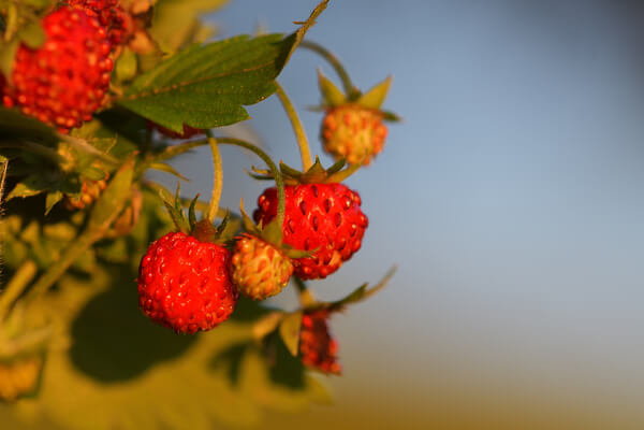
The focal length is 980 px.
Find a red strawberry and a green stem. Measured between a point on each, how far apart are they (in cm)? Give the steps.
Red strawberry: pixel (318, 225), depth ≈ 11.3 cm
Green stem: pixel (215, 177), depth ≈ 11.7 cm
Gap in the image plane ≈ 1.4 cm
Depth gap = 11.7 − 11.3 = 0.4 cm
Total distance = √(gap in the image plane² + depth gap²) = √(1.4² + 0.4²) = 1.5 cm
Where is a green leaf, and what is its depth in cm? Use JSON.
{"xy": [113, 198], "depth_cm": 11.2}
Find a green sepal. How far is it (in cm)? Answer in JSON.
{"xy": [176, 210], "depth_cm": 11.1}
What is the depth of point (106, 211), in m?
0.112
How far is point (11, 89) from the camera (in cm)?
9.2
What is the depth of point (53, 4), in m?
0.093
